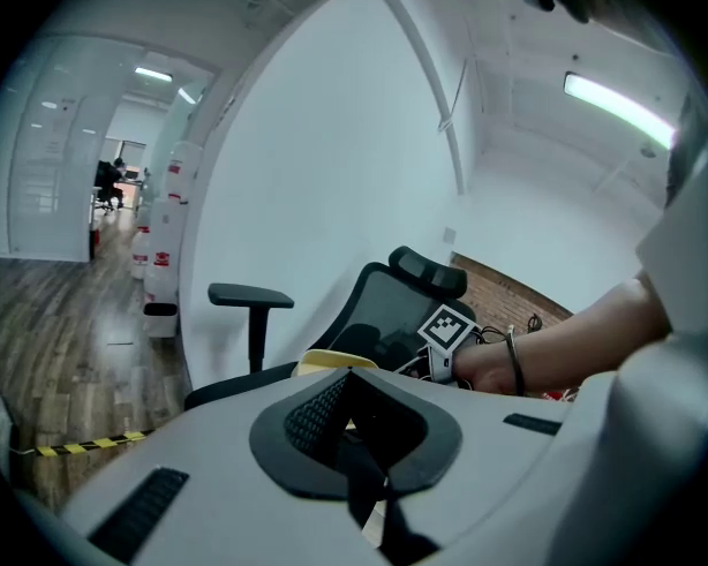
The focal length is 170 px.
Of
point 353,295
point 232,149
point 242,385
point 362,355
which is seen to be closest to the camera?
point 232,149

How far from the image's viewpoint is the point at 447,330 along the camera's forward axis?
0.804ft

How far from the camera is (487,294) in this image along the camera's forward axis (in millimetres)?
1951

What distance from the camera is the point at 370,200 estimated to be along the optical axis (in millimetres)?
782

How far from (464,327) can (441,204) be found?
1642 millimetres

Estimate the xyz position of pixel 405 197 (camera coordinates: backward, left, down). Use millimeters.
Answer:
(-985, -316, -521)

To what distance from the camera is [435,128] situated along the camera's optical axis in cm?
89.2

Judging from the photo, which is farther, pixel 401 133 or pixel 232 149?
pixel 401 133

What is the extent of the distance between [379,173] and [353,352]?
796mm

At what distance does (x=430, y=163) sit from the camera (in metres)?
1.040

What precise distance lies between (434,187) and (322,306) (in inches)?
49.39

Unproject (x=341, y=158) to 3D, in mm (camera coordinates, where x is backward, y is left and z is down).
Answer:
(-560, 41, -458)

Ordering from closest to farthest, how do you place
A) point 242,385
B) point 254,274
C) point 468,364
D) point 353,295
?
point 468,364
point 242,385
point 254,274
point 353,295

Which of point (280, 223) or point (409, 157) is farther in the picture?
point (409, 157)

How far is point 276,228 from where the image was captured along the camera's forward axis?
513mm

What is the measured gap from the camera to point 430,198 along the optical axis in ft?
4.139

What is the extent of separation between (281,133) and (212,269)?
0.432m

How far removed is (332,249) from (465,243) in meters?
2.004

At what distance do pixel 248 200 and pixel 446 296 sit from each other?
0.788 m

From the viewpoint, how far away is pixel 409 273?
765mm

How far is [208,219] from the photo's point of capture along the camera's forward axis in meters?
0.348

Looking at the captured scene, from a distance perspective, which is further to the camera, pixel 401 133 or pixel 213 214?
pixel 401 133

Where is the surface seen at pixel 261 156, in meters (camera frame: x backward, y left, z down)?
(-0.371, 0.246, -0.342)
